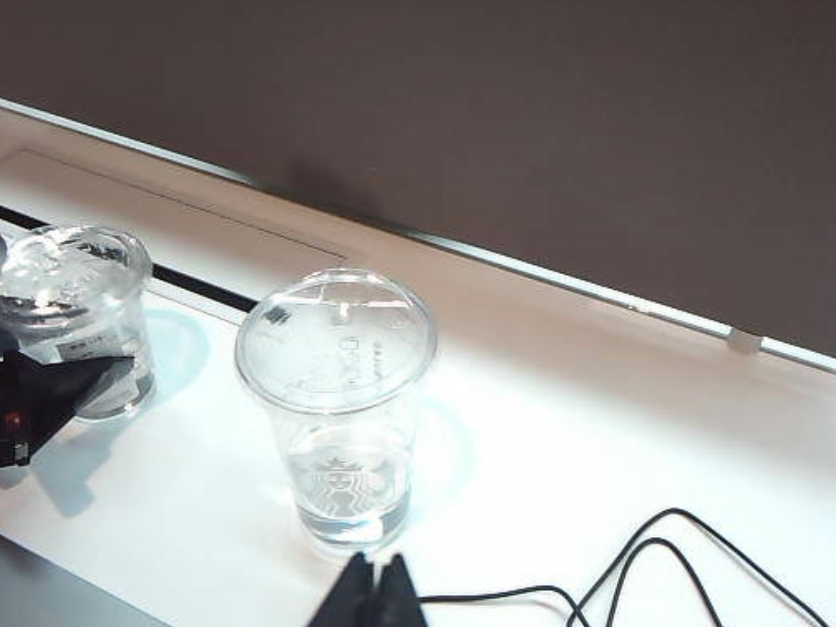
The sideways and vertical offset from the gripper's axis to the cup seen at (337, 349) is 2.0 inches left and 5.0 inches down.
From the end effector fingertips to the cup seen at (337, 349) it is 10.4 inches.
